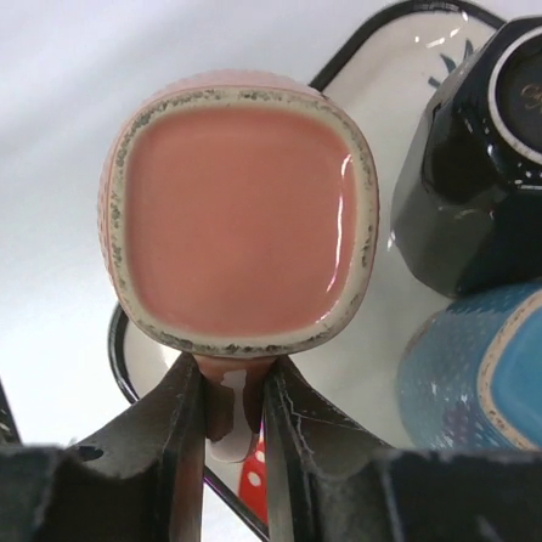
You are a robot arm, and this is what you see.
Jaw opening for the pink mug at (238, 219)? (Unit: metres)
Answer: approx. 0.054 m
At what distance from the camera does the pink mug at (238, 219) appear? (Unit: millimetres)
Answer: approx. 97 mm
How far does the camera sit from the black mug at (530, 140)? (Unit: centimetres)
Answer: approx. 14.8 cm
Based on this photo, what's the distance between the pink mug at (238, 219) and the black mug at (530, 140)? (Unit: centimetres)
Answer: approx. 10.2 cm
